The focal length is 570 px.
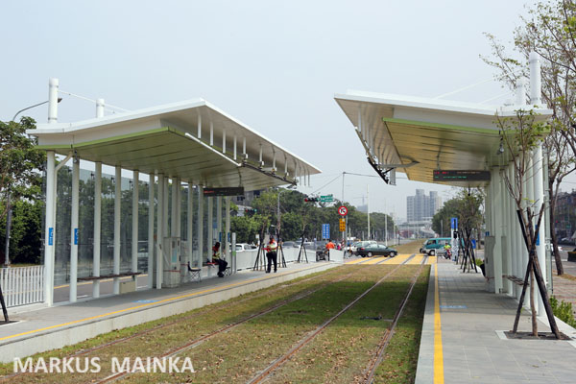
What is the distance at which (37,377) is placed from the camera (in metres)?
8.02

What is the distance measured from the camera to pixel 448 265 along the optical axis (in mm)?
35438

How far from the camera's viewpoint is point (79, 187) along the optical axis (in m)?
15.1

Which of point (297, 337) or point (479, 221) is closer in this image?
point (297, 337)

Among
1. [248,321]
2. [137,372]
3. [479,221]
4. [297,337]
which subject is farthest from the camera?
[479,221]

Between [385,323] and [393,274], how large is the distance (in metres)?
16.3

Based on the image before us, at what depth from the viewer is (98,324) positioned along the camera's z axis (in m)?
11.3

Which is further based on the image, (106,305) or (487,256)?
(487,256)

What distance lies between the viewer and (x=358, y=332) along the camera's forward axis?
11.5 m

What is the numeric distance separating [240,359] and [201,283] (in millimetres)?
11420

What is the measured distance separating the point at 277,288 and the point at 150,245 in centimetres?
569

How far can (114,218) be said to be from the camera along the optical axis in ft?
53.4

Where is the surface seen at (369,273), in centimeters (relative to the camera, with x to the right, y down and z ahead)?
(421, 421, 2956)

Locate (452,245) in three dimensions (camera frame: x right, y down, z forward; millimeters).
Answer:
(12136, 3927, 41938)

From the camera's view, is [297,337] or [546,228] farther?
[546,228]

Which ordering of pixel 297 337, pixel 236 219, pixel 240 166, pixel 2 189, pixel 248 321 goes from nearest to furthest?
pixel 297 337 → pixel 248 321 → pixel 240 166 → pixel 2 189 → pixel 236 219

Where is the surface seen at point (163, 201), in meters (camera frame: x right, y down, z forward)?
(-3.97, 0.29, 18.19)

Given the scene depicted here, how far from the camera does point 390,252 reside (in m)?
51.9

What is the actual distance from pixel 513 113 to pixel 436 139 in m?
3.16

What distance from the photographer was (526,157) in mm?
13141

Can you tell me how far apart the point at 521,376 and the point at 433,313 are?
19.4ft

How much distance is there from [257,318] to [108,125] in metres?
5.80

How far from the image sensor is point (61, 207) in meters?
14.8
